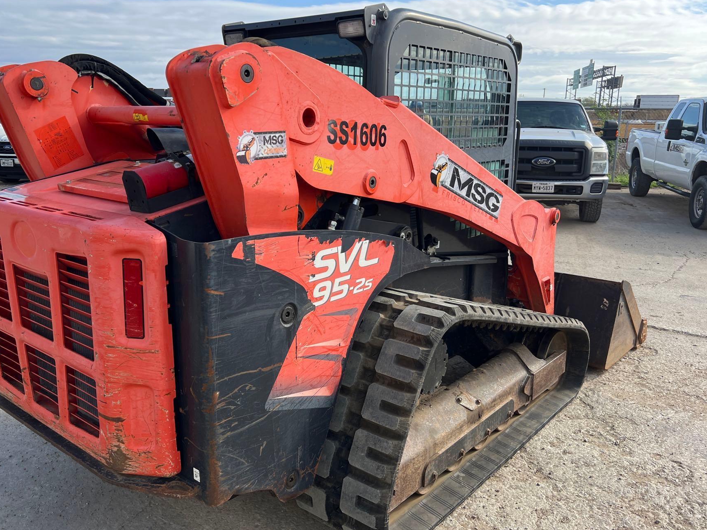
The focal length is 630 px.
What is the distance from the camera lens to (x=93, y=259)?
2.09 metres

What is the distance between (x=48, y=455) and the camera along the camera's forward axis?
3.47m

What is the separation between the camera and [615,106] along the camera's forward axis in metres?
28.7

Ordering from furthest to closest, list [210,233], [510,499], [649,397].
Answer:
1. [649,397]
2. [510,499]
3. [210,233]

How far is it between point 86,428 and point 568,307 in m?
3.63

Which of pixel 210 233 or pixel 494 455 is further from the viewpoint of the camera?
pixel 494 455

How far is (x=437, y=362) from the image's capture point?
2.83 m

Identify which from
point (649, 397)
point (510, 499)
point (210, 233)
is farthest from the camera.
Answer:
point (649, 397)

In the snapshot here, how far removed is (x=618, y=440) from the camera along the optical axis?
3773 millimetres

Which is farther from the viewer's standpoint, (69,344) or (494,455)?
(494,455)

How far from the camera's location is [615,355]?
4870 mm

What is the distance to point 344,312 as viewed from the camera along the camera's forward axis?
2.54 meters

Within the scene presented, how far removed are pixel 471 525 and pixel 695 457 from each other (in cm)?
153

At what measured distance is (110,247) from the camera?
207cm

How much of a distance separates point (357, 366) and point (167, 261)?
95cm

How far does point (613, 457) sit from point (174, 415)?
255 cm

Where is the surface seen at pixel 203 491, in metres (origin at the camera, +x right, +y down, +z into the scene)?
(-0.54, 0.82, 2.25)

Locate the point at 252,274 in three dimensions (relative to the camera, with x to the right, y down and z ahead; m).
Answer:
(-0.34, 0.03, 2.13)

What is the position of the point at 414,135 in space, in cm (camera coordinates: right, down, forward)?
(27, -58, 284)

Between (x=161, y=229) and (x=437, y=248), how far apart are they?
1829 mm

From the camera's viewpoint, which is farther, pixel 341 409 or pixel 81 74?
pixel 81 74

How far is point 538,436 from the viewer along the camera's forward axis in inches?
149

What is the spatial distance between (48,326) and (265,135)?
1.22m
